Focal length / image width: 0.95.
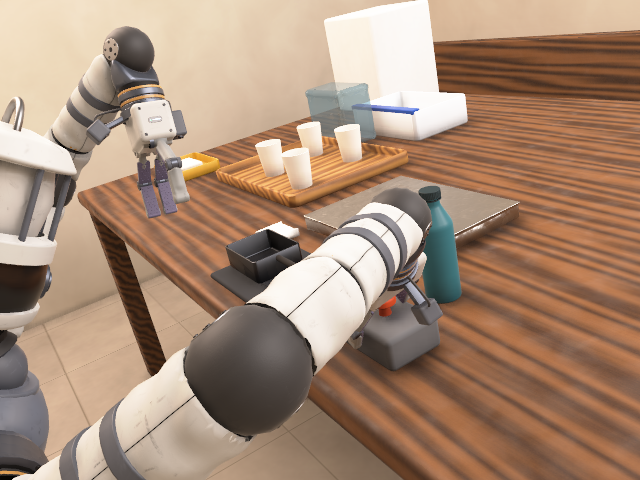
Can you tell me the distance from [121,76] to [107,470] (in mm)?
578

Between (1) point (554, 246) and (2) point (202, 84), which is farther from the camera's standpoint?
(2) point (202, 84)

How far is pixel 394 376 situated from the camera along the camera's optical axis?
2.618 ft

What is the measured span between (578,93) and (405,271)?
7.081ft

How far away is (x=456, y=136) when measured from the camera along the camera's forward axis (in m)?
1.80

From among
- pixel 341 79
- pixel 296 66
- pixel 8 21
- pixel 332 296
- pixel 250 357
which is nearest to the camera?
pixel 250 357

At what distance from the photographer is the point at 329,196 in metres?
1.52

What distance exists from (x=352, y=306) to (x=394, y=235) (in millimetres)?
115

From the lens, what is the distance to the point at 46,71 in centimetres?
274.1

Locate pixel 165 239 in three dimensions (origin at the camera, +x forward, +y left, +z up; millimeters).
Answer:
(1473, 373, 1)

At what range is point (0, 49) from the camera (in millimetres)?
2628

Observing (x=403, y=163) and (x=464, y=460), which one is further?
(x=403, y=163)

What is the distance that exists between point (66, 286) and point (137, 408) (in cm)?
281.8

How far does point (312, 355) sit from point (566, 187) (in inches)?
39.78

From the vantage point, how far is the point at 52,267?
2947mm

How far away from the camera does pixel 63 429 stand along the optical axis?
7.015ft

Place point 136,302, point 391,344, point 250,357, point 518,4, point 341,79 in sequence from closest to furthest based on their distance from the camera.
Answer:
point 250,357
point 391,344
point 136,302
point 341,79
point 518,4

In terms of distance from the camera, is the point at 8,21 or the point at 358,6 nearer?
the point at 8,21

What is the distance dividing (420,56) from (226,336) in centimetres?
206.2

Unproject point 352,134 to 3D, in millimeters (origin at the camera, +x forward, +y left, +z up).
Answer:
(1700, -91, 294)

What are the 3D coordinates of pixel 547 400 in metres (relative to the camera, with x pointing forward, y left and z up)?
(0.700, -0.261, -0.184)

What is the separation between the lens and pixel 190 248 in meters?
1.38

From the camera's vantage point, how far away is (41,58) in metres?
2.72
